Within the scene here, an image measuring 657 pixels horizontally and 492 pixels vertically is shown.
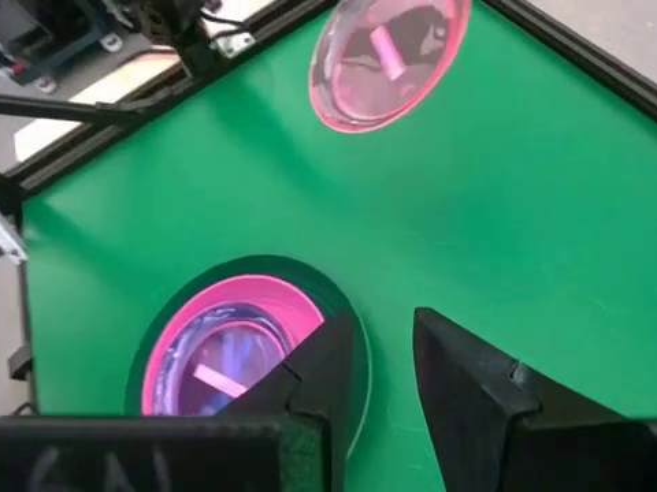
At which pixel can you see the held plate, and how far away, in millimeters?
(385, 56), 354 millimeters

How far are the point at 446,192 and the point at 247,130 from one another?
0.292 meters

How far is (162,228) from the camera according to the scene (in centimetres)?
57.2

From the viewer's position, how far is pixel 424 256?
43.7 cm

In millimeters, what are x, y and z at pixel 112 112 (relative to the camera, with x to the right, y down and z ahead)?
(-314, -195, 663)

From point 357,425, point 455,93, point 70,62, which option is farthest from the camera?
point 70,62

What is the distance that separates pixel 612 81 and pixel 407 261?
0.955 feet

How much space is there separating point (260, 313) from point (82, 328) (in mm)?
257

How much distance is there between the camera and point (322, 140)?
0.556 m

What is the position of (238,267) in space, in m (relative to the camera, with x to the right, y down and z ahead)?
(-0.090, 0.022, 0.454)

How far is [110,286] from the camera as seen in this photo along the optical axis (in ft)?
1.815

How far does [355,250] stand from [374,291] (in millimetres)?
52

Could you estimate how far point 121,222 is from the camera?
0.604 metres

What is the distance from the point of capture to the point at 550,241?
404 millimetres

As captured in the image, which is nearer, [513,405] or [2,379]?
[513,405]

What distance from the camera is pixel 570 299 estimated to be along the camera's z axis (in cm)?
37.4

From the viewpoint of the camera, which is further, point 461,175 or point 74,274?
point 74,274

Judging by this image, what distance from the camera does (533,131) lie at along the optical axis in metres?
0.467
